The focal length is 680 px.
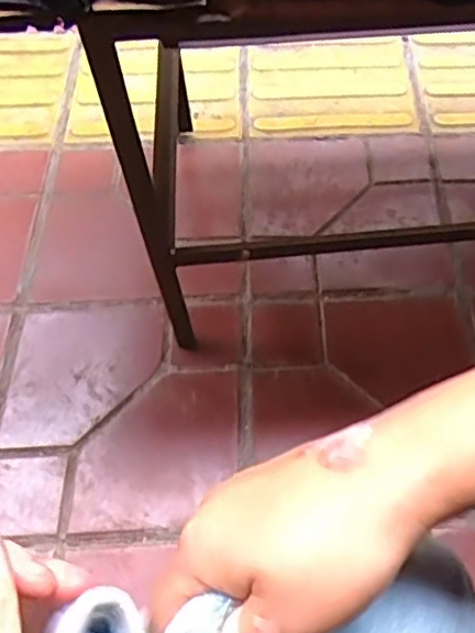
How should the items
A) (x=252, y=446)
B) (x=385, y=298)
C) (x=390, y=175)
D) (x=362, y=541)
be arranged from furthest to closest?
(x=390, y=175) → (x=385, y=298) → (x=252, y=446) → (x=362, y=541)

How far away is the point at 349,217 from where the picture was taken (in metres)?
1.023

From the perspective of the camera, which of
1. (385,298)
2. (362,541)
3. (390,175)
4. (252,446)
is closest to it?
(362,541)

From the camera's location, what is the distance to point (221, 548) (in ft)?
0.910

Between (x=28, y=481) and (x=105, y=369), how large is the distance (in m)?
0.157

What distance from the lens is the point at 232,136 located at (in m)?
1.114

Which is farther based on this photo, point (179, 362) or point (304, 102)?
point (304, 102)

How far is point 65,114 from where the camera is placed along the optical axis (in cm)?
118.5

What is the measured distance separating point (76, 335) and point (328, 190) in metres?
0.440

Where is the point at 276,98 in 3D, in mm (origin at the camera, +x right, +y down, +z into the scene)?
(68, -385, 1157)

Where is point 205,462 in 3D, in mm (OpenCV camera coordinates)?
(-36, 170, 853)

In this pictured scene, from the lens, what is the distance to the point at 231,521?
0.926 feet

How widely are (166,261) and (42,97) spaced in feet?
2.025

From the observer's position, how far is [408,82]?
1155 mm

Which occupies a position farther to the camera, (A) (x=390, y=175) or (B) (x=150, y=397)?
(A) (x=390, y=175)

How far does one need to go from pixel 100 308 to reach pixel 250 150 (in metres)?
0.347

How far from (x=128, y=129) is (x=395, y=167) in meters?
0.607

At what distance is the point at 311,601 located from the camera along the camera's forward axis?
0.858 feet

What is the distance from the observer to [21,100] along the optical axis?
1.202 meters

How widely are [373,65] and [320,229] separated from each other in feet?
1.277

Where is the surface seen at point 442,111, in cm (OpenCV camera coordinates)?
(35.8, -35.8, 112.4)

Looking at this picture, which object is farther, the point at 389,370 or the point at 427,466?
the point at 389,370

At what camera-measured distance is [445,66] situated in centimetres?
118.6
